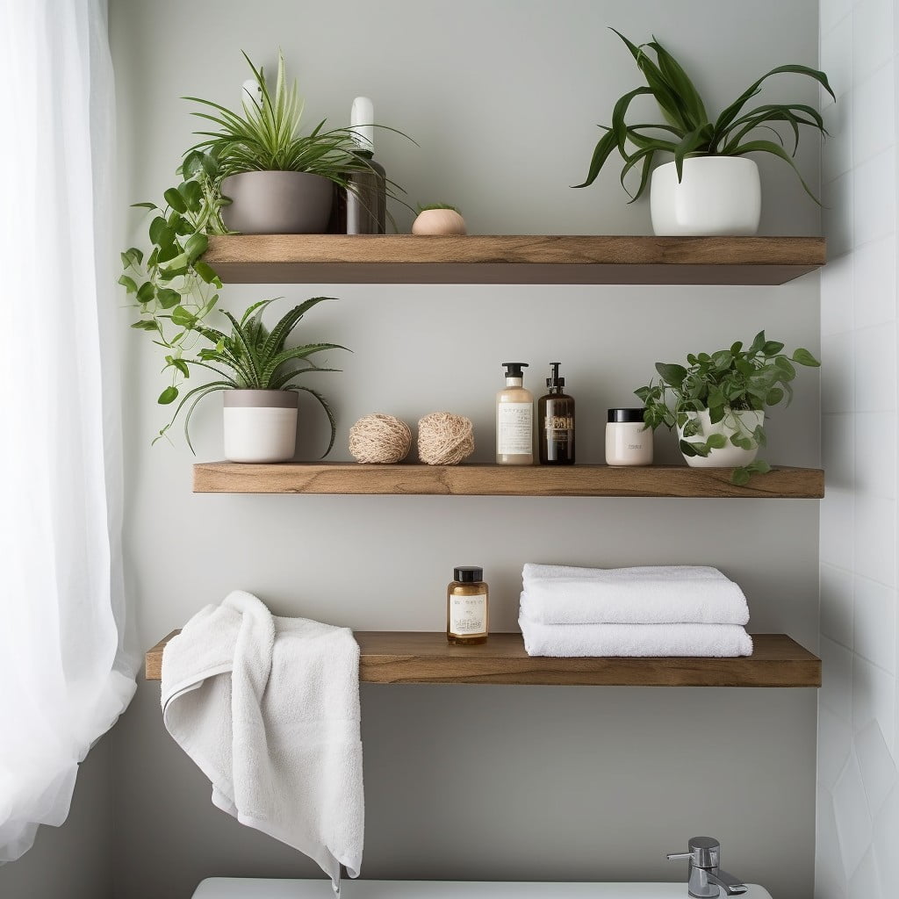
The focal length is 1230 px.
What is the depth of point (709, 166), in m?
1.982
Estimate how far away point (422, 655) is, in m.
1.994
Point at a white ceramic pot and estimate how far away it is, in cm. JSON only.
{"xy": [707, 197], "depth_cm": 198.1}
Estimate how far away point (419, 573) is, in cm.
215.7
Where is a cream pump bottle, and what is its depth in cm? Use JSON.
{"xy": [514, 419], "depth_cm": 203.0}
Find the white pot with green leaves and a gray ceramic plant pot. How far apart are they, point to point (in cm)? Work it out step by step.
White pot with green leaves: at (702, 147), depth ≈ 205.4 cm
Gray ceramic plant pot: at (276, 202), depth ≈ 197.7 cm
Difference in the image plane ≈ 70.6 cm
Depth difference = 205.4 − 197.7 = 7.7 cm
Distance = √(difference in the image plane² + depth difference²) = √(70.6² + 7.7²) = 71.0 cm
